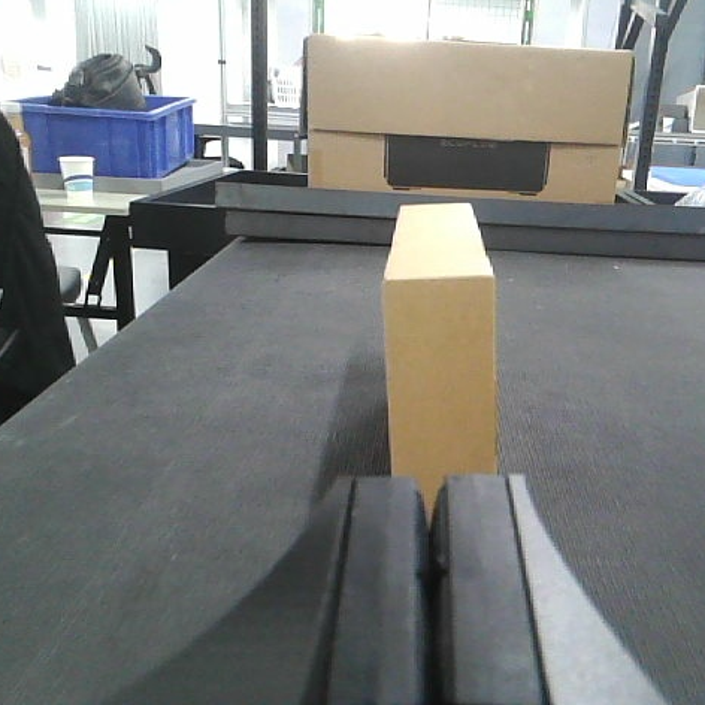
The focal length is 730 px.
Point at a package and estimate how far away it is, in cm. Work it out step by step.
Position in the image: (439, 348)
Opposite edges: (386, 357), (497, 356)
Apparent span = √((497 - 386)² + (357 - 356)²) = 111 px
Physical span ≈ 5.3 cm
Distance from the camera = focal length × physical span / apparent span = 730 × 5.3 / 111 = 34.9 cm
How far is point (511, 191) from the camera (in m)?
1.11
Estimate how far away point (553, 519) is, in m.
0.43
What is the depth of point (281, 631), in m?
0.08
